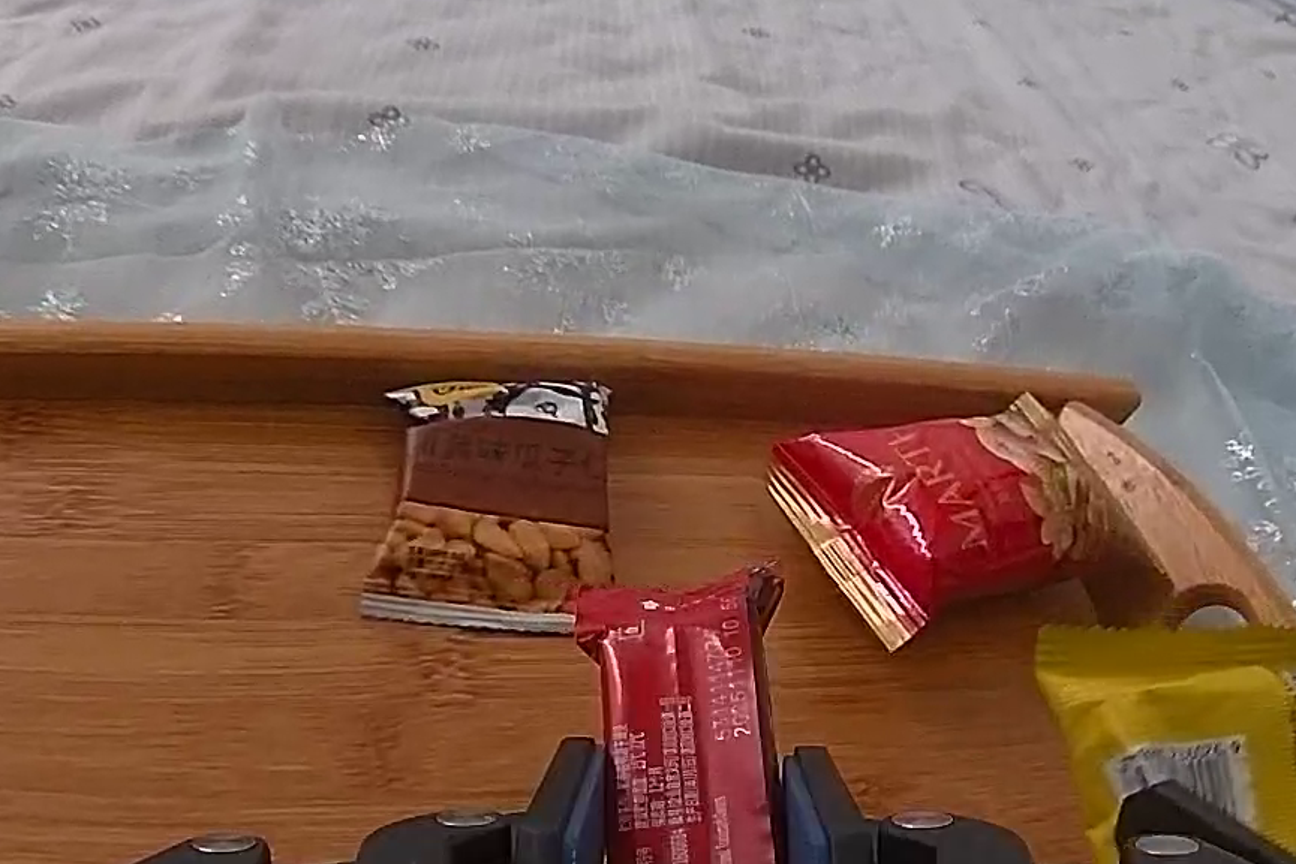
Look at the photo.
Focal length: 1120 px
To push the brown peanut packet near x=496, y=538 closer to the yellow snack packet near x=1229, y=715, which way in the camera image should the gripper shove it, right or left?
right
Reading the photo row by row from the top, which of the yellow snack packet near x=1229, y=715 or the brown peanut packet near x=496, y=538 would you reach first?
the brown peanut packet
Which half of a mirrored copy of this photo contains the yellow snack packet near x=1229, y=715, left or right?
left
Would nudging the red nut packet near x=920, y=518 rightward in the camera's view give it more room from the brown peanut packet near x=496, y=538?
yes
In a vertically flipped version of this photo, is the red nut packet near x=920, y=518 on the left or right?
right
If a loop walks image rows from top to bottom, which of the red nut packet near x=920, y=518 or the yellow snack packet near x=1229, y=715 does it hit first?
the red nut packet
